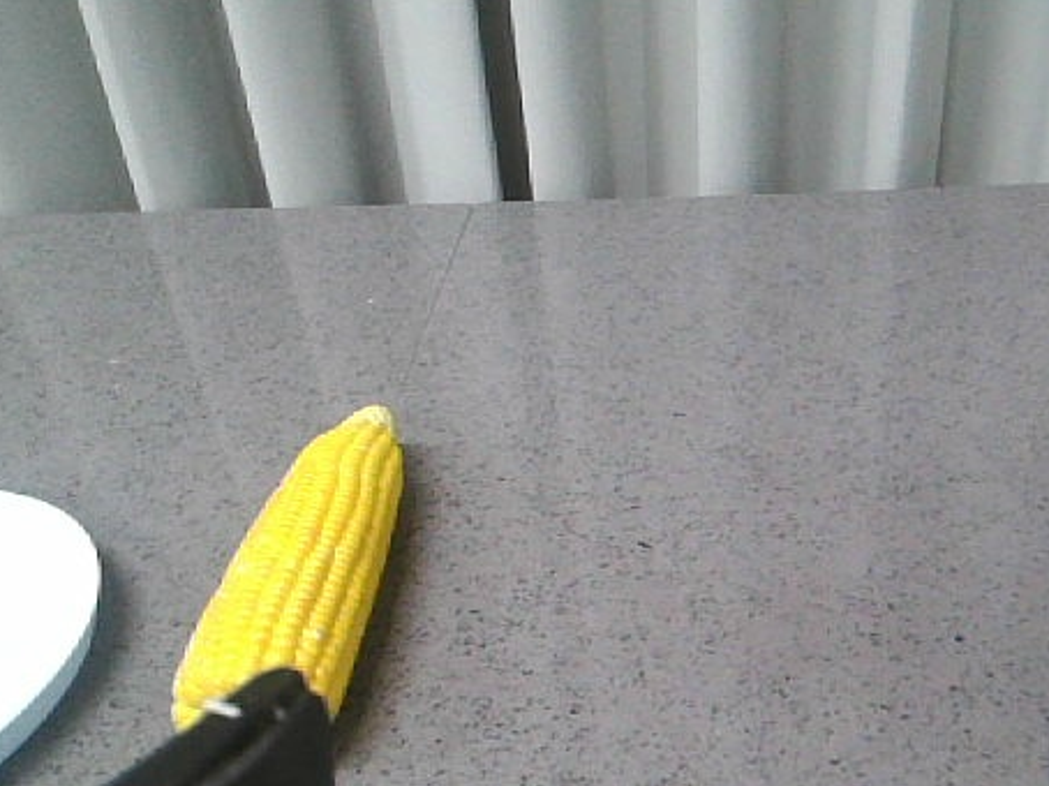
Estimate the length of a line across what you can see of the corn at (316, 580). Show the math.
True size ≈ 4.7 cm
Edges: (237, 553), (372, 599)
Apparent size = √((372 − 237)² + (599 − 553)²) = 143 px
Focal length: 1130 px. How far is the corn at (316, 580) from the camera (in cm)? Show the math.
Depth = focal length × true size / apparent size = 1130 × 4.7 / 143 = 37.1 cm
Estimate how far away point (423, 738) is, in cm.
37.3
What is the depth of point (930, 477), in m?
0.48
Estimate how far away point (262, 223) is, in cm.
73.3
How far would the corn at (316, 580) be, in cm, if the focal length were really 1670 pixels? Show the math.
Depth = focal length × true size / apparent size = 1670 × 4.7 / 143 = 54.9 cm
